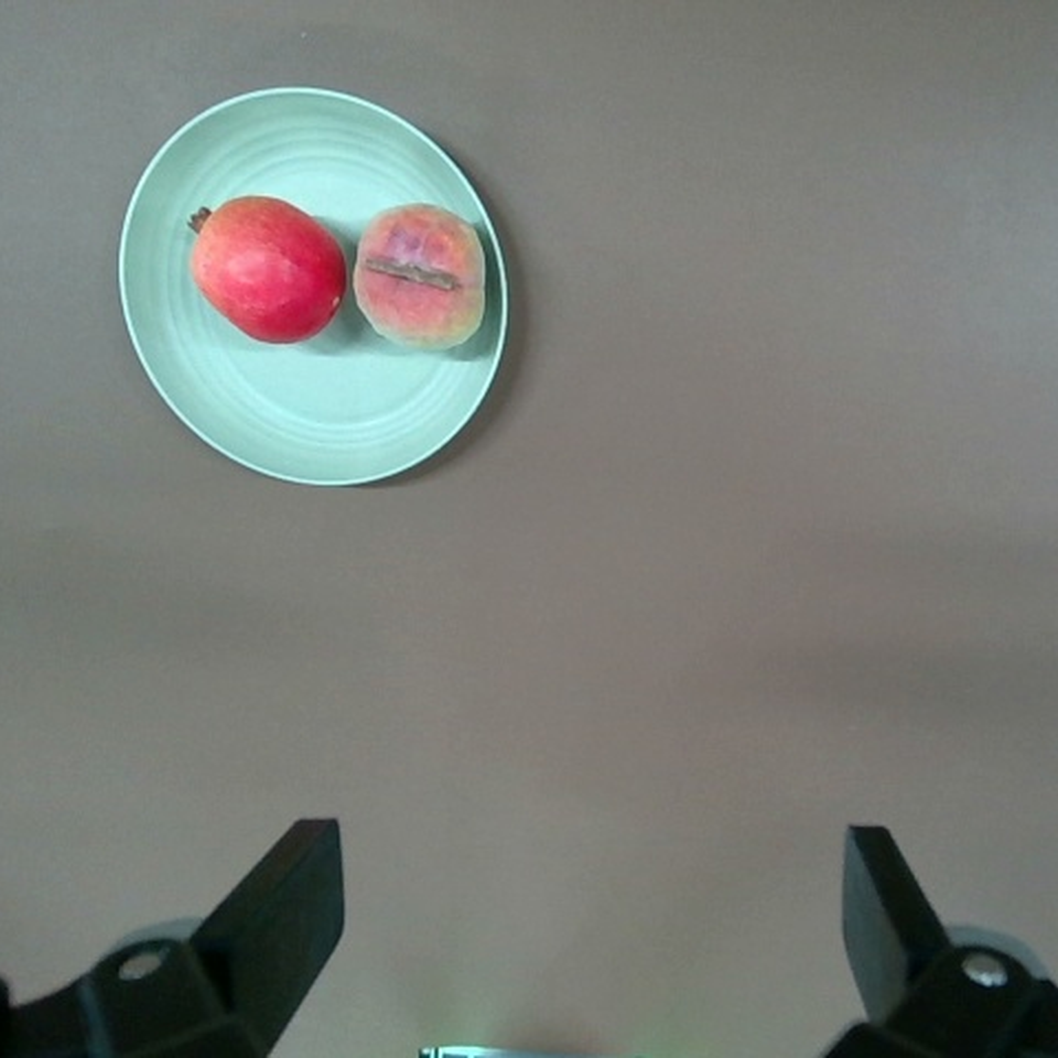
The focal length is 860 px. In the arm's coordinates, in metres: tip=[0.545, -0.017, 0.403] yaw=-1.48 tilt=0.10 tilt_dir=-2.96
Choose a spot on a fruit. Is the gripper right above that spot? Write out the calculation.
Fruit: at (267, 265)
Where the gripper would land: (628, 491)
Error right in the picture ≈ -0.188 m
Error up in the picture ≈ 0.137 m
Picture right, in the arm's axes = (cos(yaw), sin(yaw)) = (cos(-1.48), sin(-1.48)) = (0.091, -0.996)
Picture up, in the arm's axes = (-sin(yaw), cos(yaw)) = (0.996, 0.091)
Move = error right × picture right + error up × picture up = -0.188 × (0.091, -0.996) + 0.137 × (0.996, 0.091) = (0.119, 0.200) m
New position = tip + move = (0.545, -0.017) + (0.119, 0.200) = (0.664, 0.183) m
Length of the move = √(0.119² + 0.200²) = 0.233 m
Lined up (within 0.02 m)? 0.233 ≥ 0.02, so no
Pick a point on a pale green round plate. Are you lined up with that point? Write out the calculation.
Pale green round plate: at (347, 406)
Where the gripper would land: (628, 491)
Error right in the picture ≈ -0.177 m
Error up in the picture ≈ 0.057 m
Picture right, in the arm's axes = (cos(yaw), sin(yaw)) = (cos(-1.48), sin(-1.48)) = (0.091, -0.996)
Picture up, in the arm's axes = (-sin(yaw), cos(yaw)) = (0.996, 0.091)
Move = error right × picture right + error up × picture up = -0.177 × (0.091, -0.996) + 0.057 × (0.996, 0.091) = (0.041, 0.181) m
New position = tip + move = (0.545, -0.017) + (0.041, 0.181) = (0.586, 0.164) m
Length of the move = √(0.041² + 0.181²) = 0.186 m
Lined up (within 0.02 m)? 0.186 ≥ 0.02, so no
